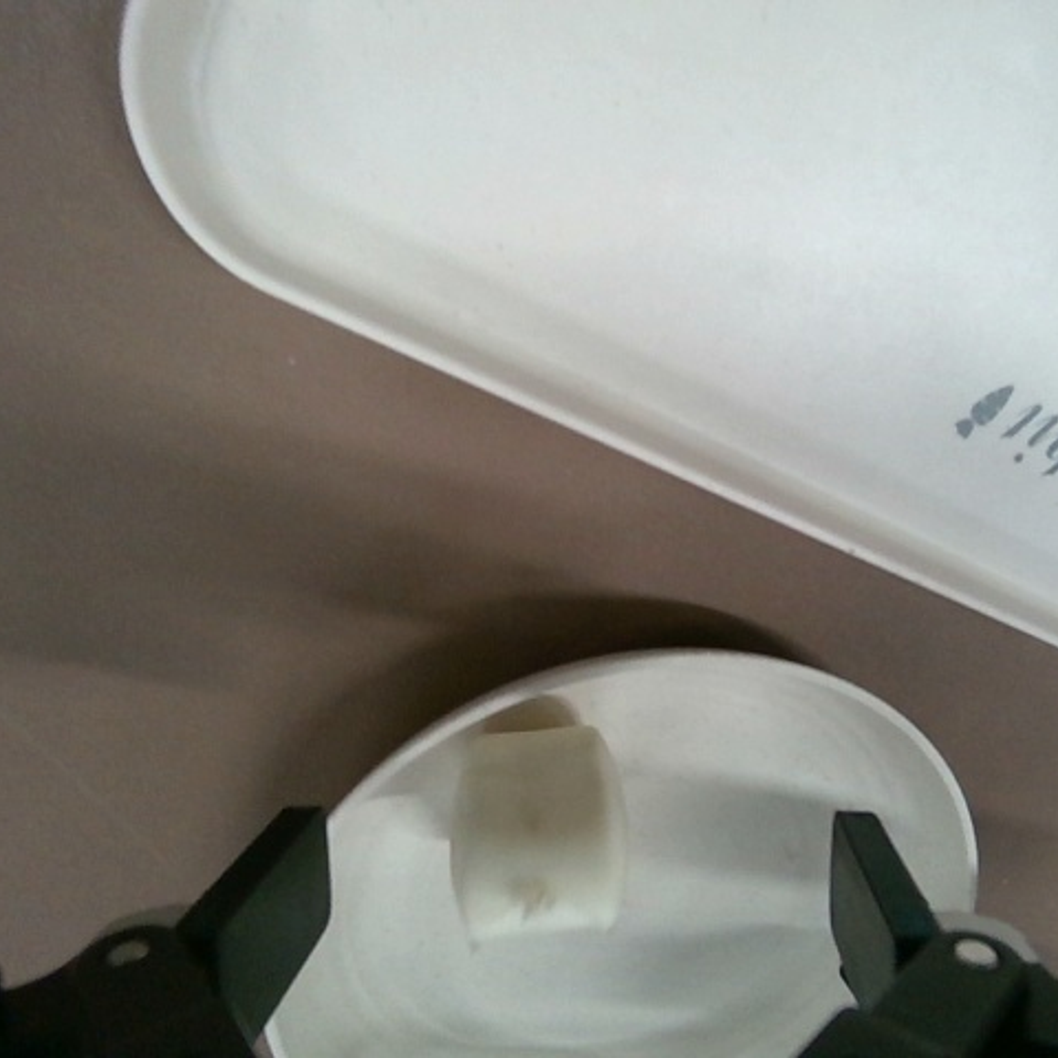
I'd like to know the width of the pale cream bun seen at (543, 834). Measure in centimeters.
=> 3.7 centimeters.
